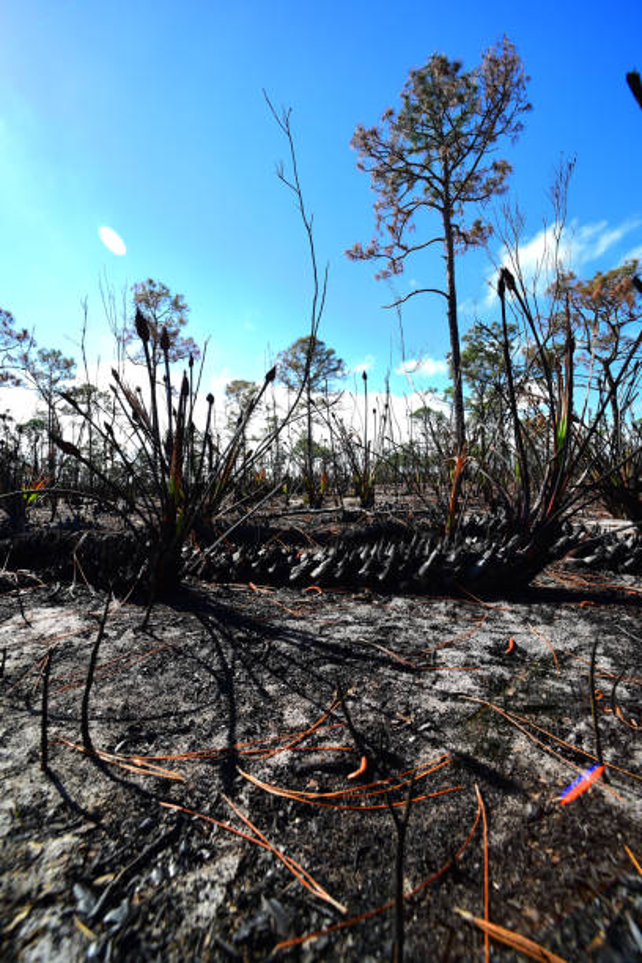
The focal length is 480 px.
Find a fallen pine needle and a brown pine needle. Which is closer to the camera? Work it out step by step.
Fallen pine needle: at (389, 903), depth ~ 31.7 cm
Brown pine needle: at (346, 792), depth ~ 40.8 cm
Compare the depths: 31.7 < 40.8
Closer: fallen pine needle
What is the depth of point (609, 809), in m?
0.372
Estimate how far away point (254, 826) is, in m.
0.376
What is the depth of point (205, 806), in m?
0.390
